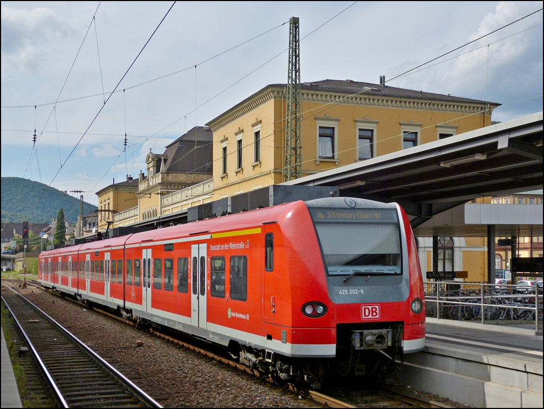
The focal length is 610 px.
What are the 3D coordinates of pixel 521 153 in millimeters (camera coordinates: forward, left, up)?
(9703, -3944, 798)

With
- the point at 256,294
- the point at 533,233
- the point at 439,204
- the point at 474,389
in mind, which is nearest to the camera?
the point at 474,389

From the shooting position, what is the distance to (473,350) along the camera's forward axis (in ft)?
29.2

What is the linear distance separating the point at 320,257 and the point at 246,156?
29602 mm

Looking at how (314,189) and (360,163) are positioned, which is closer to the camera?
(314,189)

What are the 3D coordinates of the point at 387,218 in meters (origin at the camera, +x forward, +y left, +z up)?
(9.47, -1.78, -0.21)

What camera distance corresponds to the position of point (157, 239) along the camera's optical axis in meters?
15.8

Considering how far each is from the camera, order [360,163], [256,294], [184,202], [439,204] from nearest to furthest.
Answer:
1. [256,294]
2. [360,163]
3. [439,204]
4. [184,202]

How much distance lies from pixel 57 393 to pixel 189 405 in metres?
2.21

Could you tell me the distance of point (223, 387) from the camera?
31.1 ft

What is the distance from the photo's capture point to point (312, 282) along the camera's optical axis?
8430mm

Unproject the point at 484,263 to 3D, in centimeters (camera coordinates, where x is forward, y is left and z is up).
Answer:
(4016, -1389, -386)

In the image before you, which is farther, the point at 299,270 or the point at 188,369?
the point at 188,369

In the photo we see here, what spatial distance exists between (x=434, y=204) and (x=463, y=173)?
407 centimetres

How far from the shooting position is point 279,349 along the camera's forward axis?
8688 millimetres

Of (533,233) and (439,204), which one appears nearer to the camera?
(439,204)

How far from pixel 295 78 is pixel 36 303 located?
57.4ft

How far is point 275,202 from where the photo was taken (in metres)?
10.3

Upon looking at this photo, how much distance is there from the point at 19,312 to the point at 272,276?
19.8 m

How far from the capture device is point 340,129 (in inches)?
1427

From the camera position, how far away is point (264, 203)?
10688mm

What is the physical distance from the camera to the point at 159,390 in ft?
31.3

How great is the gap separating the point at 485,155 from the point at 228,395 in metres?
5.89
